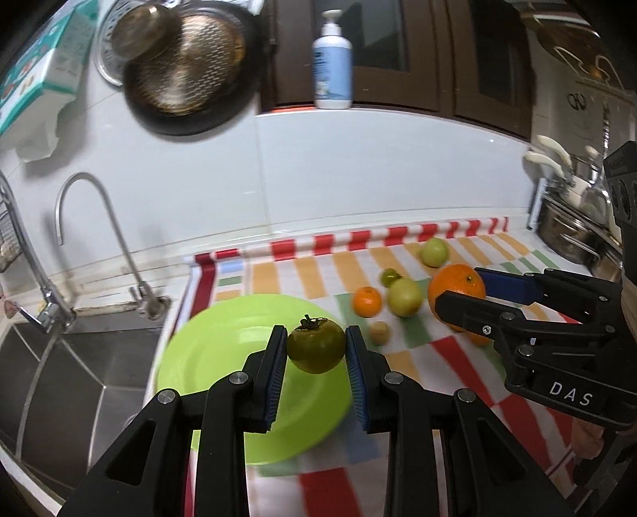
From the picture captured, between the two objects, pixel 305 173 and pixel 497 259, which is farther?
pixel 497 259

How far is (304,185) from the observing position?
0.381 m

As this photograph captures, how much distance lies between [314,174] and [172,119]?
239mm

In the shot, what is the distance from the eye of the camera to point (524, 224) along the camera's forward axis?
513mm

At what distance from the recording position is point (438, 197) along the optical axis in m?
0.436

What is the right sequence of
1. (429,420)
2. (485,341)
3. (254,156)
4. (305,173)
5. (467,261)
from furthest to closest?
(467,261)
(305,173)
(254,156)
(485,341)
(429,420)

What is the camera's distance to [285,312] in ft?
0.995

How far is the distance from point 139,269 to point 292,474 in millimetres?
430

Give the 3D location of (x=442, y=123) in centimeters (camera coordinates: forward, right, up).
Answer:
(34.6, 23.2, 27.1)

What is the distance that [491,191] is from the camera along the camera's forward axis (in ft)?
1.472

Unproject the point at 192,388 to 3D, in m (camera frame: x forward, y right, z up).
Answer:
(0.217, -0.131, -0.127)

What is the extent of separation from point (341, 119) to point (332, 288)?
0.264 meters

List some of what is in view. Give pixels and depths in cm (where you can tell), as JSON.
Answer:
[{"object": "green apple", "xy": [435, 251], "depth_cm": 36.9}, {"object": "pan", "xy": [187, 76]}, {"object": "soap bottle", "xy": [333, 60], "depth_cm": 26.9}, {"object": "curved tap", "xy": [117, 228], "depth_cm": 25.6}, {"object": "green tomato", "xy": [317, 345], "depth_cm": 10.7}, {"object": "steel sink", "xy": [64, 370]}]

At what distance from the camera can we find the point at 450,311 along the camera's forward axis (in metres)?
0.125

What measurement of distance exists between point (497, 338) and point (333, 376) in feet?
0.558

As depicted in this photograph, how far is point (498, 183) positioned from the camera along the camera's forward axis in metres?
0.439

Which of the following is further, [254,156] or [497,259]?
[497,259]

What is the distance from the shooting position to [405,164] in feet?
1.271
